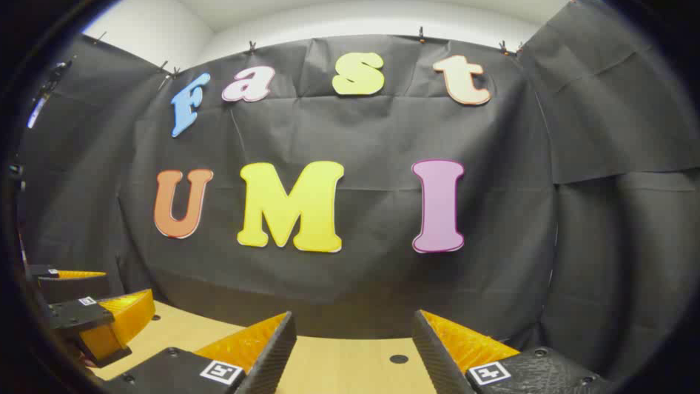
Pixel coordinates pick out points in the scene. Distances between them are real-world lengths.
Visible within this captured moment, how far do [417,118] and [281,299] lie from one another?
818 millimetres

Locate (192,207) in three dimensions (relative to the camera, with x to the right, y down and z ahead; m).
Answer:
(-0.580, 0.035, 0.738)

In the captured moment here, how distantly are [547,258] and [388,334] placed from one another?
0.638 m

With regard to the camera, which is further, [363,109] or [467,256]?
[363,109]

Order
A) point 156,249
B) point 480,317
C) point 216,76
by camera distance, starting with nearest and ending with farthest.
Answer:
point 480,317 → point 156,249 → point 216,76

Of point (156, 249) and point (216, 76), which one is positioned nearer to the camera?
point (156, 249)

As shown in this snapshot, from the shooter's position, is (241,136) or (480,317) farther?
(241,136)

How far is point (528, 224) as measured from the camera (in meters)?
0.637

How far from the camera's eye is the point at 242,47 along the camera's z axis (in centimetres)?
90.7

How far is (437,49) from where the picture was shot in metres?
0.841

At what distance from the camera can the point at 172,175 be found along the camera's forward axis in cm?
76.4

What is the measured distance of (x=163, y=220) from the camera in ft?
2.379

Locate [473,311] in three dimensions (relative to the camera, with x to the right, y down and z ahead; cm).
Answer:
(40.9, 42.3, 62.3)

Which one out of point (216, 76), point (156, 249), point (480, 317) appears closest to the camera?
point (480, 317)

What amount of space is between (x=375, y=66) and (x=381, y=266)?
0.846 m

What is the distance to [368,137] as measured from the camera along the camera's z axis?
29.98 inches

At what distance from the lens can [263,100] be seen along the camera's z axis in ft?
2.696

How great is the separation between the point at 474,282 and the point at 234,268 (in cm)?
78.8

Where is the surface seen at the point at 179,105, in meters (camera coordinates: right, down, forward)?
(-0.824, -0.515, 0.848)

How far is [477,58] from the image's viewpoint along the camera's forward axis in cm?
79.9

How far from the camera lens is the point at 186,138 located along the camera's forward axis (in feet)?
2.631

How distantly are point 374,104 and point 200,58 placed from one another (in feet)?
3.627

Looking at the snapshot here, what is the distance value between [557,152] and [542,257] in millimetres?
447
